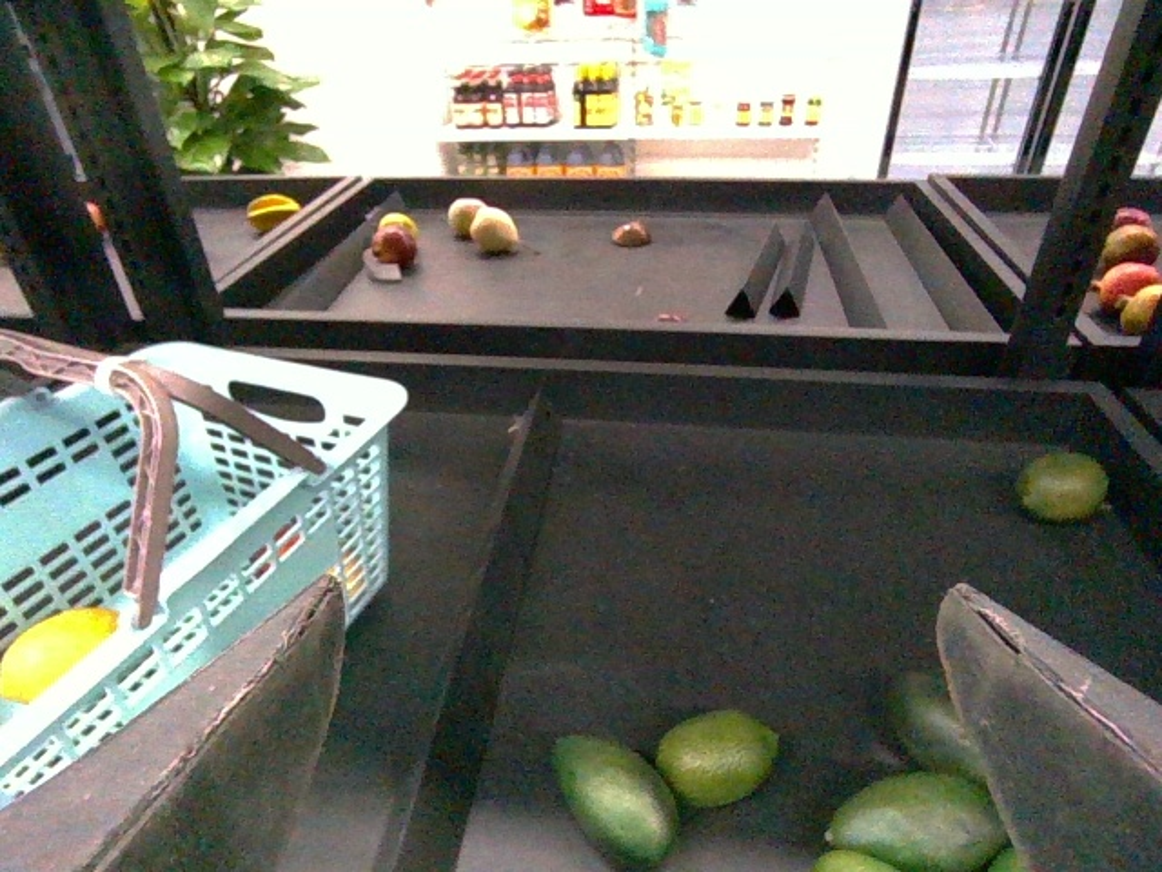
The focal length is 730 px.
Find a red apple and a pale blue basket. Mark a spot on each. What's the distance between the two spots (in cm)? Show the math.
Red apple: at (393, 246), depth ~ 129.5 cm
Pale blue basket: at (260, 527), depth ~ 42.0 cm
Difference across the image ~ 43.2 cm
Depth difference = 129.5 - 42.0 = 87.5 cm
Total distance = sqrt(difference across the image**2 + depth difference**2) = sqrt(43.2**2 + 87.5**2) = 97.6 cm
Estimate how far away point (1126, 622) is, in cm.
60.6
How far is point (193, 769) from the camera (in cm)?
6.6
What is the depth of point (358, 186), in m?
1.539
